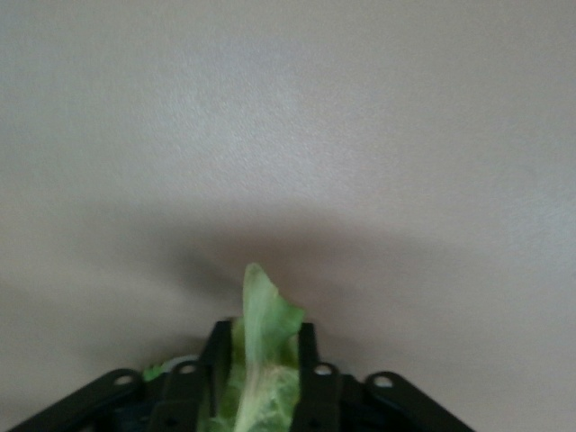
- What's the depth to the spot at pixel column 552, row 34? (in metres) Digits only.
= 0.159
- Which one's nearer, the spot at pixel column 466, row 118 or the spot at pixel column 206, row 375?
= spot at pixel column 206, row 375
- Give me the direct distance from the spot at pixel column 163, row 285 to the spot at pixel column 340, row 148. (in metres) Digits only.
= 0.103
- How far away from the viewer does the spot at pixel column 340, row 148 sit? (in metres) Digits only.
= 0.159
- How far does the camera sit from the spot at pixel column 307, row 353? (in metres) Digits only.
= 0.129
